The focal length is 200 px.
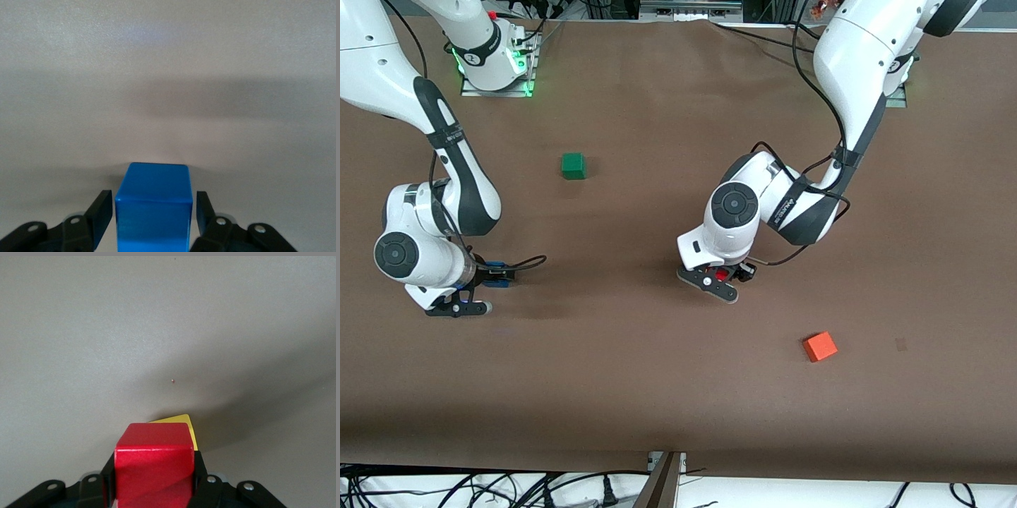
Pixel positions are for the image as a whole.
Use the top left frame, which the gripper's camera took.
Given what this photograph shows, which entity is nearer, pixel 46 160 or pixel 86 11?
pixel 86 11

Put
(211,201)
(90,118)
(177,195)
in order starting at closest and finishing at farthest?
(177,195) → (90,118) → (211,201)

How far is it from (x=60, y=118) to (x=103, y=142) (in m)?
0.039

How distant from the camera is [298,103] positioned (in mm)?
161

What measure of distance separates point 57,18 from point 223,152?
16.4 cm

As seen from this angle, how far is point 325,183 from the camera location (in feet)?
0.601

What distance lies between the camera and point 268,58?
151 millimetres

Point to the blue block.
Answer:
(152, 202)

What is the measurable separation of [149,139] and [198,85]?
5.9cm

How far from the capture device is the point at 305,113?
16.3 centimetres

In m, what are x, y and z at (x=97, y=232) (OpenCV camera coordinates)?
(-0.044, 0.064, 0.123)

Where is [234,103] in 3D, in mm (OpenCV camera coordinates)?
(52, -18, 161)

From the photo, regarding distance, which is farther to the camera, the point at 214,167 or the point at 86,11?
the point at 214,167

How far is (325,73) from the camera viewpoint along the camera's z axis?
0.154 metres

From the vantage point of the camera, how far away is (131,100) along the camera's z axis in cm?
16.1

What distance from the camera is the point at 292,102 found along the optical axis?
161 mm

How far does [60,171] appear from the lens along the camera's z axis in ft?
0.592

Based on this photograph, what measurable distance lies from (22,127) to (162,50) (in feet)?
0.434
